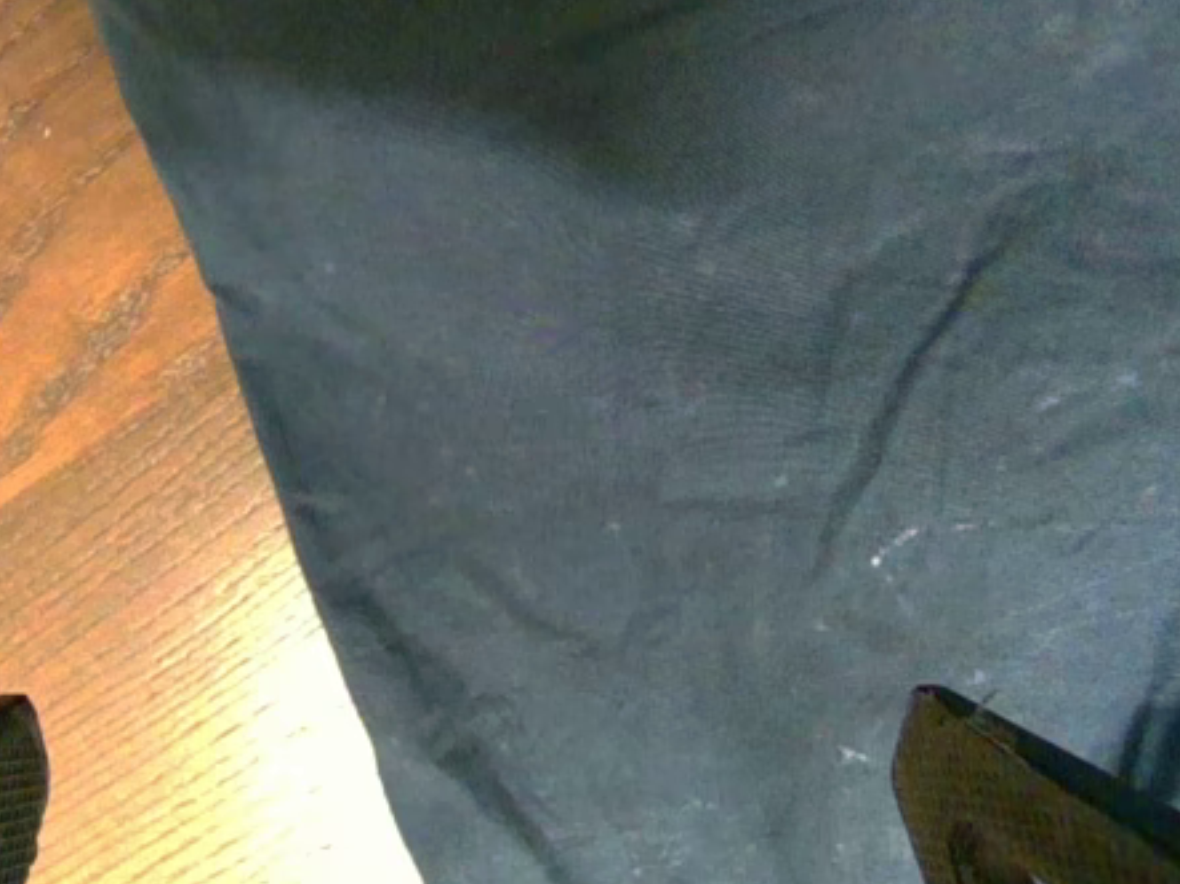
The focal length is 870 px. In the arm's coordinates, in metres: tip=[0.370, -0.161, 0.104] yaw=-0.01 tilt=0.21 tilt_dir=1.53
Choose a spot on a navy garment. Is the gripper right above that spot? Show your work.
Navy garment: pixel (771, 280)
Going straight down, the gripper lands at: (463, 495)
Gap right in the picture ≈ 0.059 m
Gap up in the picture ≈ 0.051 m
Picture right, in the arm's axes = (cos(yaw), sin(yaw)) = (cos(-0.01), sin(-0.01)) = (1.000, -0.010)
Picture up, in the arm's axes = (-sin(yaw), cos(yaw)) = (0.010, 1.000)
Move = gap right × picture right + gap up × picture up = 0.059 × (1.000, -0.010) + 0.051 × (0.010, 1.000) = (0.060, 0.050) m
New position = tip + move = (0.370, -0.161) + (0.060, 0.050) = (0.430, -0.111) m
Distance to move = √(0.060² + 0.050²) = 0.078 m
Lined up (within 0.02 m)? 0.078 ≥ 0.02, so no
